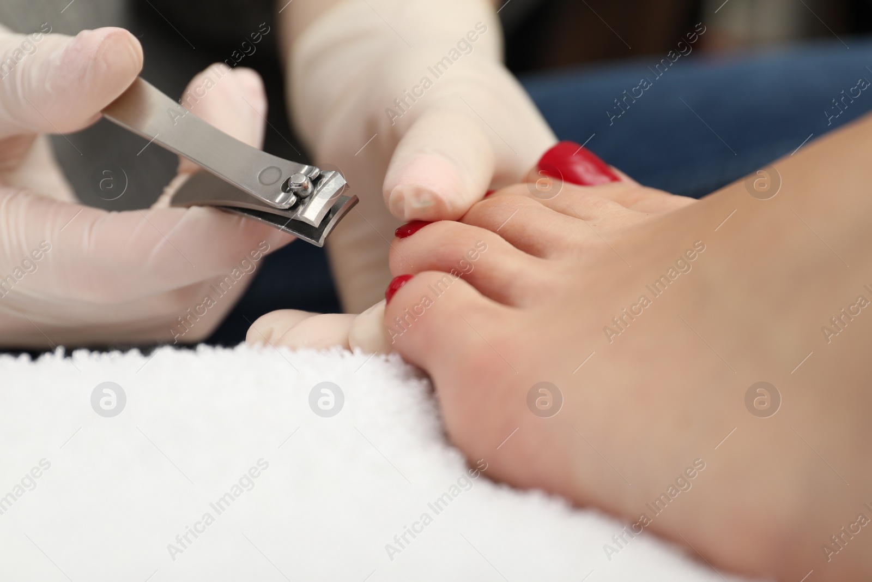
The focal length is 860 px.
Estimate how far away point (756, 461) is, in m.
0.138
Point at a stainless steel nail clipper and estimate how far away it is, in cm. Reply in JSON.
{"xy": [235, 169], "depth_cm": 17.3}
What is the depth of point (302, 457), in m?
0.147
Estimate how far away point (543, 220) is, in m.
0.186
